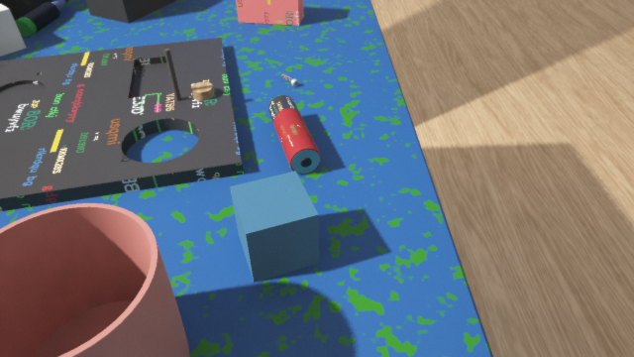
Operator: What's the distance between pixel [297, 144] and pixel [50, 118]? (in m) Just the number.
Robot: 0.193
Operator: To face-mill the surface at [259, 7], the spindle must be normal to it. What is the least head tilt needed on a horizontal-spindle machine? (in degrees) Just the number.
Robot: 0
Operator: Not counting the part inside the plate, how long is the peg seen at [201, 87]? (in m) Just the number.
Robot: 0.007
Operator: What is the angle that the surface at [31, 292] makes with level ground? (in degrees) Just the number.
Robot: 89
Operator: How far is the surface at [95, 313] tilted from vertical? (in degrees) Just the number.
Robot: 89
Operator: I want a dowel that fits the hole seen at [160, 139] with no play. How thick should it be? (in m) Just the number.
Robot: 0.053
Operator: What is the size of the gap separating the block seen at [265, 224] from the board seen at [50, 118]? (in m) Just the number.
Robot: 0.052
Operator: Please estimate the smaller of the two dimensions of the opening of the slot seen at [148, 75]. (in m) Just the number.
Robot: 0.029
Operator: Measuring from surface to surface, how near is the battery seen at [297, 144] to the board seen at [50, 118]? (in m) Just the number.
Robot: 0.026
